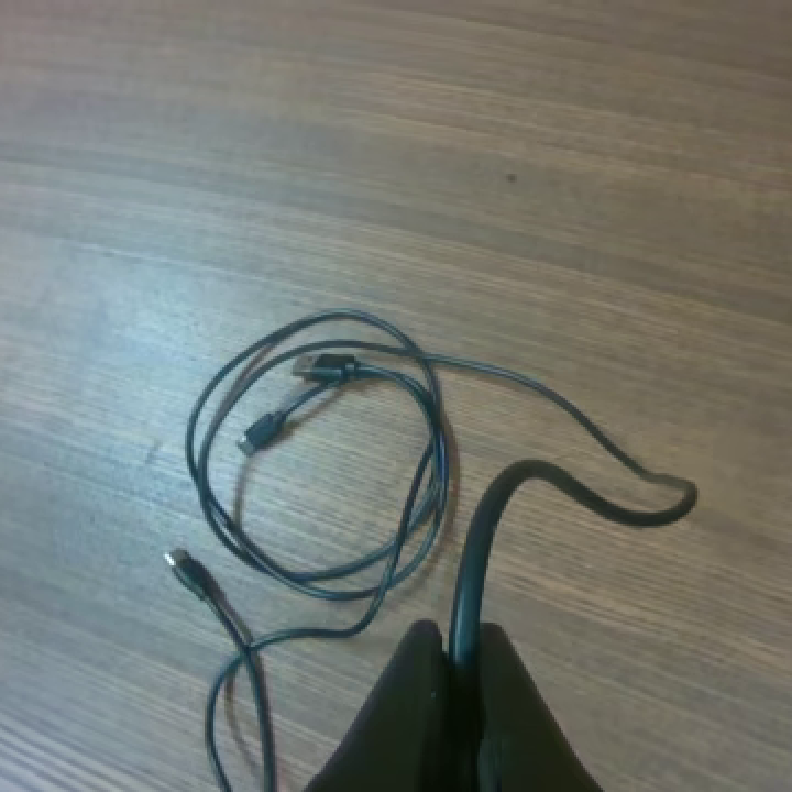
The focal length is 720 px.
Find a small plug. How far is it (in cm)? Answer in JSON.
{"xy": [190, 573], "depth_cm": 32.6}
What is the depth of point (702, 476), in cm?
30.6
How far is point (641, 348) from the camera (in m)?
0.327
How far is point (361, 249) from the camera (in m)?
0.365
